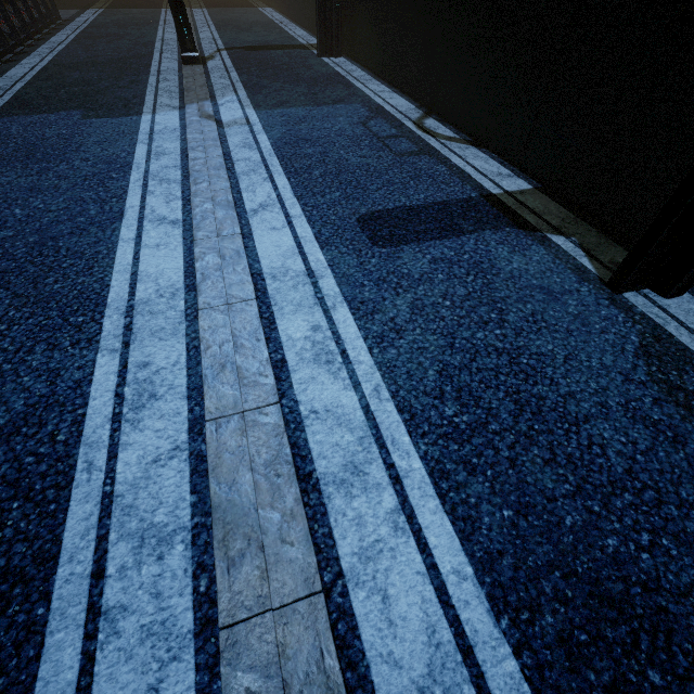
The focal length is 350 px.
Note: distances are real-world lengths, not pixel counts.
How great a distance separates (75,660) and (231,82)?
36.3 feet

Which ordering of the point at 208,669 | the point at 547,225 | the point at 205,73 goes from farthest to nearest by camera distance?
the point at 205,73 > the point at 547,225 > the point at 208,669

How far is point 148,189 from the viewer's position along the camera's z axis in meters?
4.96

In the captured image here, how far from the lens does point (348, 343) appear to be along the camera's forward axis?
311cm

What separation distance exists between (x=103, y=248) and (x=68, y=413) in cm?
226

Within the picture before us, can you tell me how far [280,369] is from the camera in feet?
9.62

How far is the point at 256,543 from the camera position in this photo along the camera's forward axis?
6.66 feet

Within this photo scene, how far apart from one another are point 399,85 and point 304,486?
9812 millimetres

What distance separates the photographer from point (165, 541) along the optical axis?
206cm

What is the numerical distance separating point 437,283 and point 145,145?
5755 millimetres

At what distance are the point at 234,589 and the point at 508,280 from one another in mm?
3625

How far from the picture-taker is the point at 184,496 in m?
2.25

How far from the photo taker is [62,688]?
5.38 ft

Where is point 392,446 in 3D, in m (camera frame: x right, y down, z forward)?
(0.32, 0.71, 2.47)

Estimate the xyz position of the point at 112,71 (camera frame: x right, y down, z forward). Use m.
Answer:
(-6.37, -7.49, 9.42)

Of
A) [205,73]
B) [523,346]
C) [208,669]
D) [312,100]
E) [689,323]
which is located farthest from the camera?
[205,73]

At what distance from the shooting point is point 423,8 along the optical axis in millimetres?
7039

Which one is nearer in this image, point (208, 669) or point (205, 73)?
point (208, 669)

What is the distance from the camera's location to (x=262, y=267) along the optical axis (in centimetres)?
387

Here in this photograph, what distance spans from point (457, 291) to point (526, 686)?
2.96 m

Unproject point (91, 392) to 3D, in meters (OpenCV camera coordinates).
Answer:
(-2.00, 0.35, 2.72)

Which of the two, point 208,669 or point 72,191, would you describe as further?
point 72,191

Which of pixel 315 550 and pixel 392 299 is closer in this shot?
pixel 315 550
